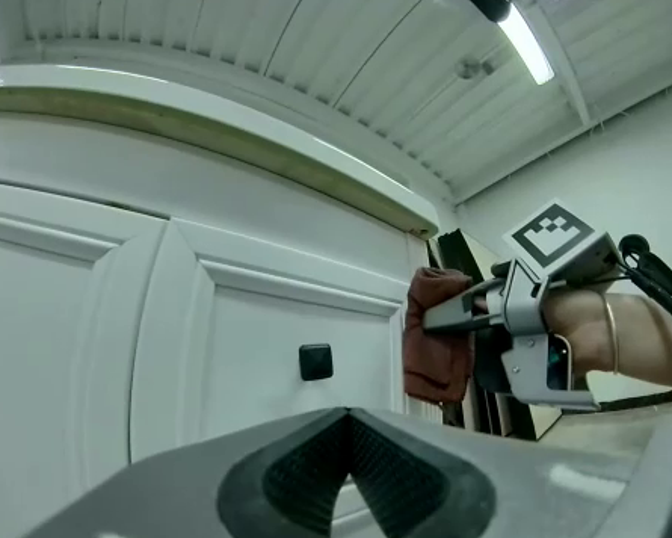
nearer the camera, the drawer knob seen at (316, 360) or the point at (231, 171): the drawer knob seen at (316, 360)
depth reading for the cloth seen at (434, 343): 222 mm
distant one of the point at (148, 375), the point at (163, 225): the point at (163, 225)
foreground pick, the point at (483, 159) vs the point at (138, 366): the point at (138, 366)
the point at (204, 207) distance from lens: 197 mm
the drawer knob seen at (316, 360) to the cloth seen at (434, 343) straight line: 129 mm
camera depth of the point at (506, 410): 1221 mm
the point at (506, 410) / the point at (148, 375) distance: 1994 mm
